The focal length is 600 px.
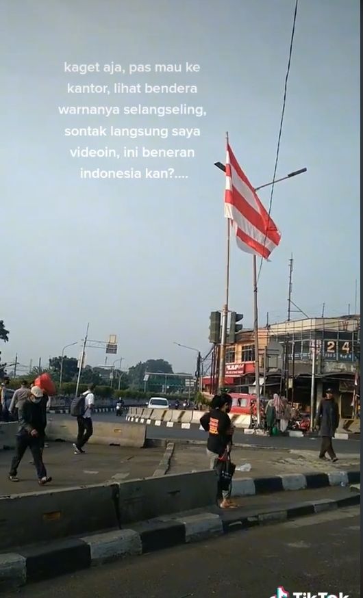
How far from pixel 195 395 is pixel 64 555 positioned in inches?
1857

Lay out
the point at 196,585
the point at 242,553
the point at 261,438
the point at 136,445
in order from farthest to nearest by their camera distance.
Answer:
the point at 261,438
the point at 136,445
the point at 242,553
the point at 196,585

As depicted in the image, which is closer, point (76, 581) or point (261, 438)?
point (76, 581)

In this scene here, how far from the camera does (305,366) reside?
119ft

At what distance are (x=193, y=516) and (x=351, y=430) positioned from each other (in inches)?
903

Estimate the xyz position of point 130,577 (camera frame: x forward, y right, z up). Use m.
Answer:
(5.43, -0.46, -2.51)

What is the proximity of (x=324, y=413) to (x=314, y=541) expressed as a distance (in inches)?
261

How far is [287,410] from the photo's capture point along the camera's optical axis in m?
25.4

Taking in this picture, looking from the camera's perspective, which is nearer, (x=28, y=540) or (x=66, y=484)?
(x=28, y=540)

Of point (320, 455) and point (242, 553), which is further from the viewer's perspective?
point (320, 455)

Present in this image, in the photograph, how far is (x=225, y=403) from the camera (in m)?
8.30

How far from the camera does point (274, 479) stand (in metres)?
9.91

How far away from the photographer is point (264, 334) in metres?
51.3

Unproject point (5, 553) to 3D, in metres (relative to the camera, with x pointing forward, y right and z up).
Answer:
(5.49, -1.60, -2.33)

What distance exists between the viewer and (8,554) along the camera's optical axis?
545cm

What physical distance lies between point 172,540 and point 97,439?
34.2 ft

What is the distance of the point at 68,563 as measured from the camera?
224 inches

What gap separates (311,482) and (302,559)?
487 centimetres

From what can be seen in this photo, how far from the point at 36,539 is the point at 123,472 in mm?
5355

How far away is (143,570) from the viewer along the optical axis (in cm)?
564

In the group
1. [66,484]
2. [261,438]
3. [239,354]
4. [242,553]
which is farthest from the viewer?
[239,354]

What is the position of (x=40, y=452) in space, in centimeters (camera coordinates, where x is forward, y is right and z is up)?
(912, -215, -233)

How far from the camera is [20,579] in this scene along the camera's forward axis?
205 inches
